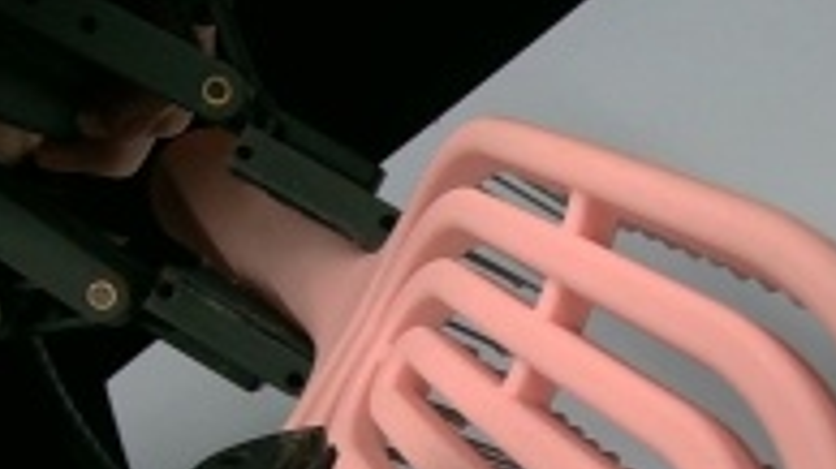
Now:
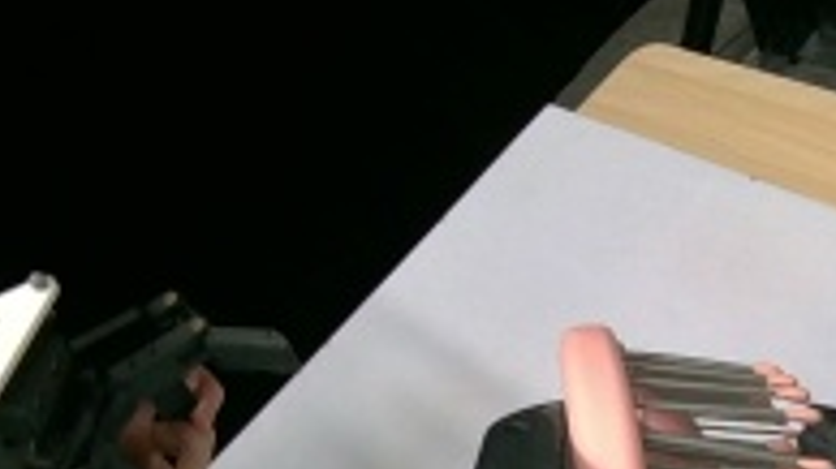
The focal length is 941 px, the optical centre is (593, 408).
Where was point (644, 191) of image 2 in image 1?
out of view
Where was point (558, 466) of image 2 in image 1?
on the gripper
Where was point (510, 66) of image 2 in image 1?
out of view
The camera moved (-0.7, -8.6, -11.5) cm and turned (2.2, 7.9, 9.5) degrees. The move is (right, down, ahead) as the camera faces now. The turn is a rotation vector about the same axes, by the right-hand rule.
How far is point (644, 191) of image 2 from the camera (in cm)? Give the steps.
In image 1: out of view, so can't triangulate
Depth ≈ 62.3 cm
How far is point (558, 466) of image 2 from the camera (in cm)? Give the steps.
In image 1: it moves with the camera, so can't triangulate
Depth ≈ 9.3 cm
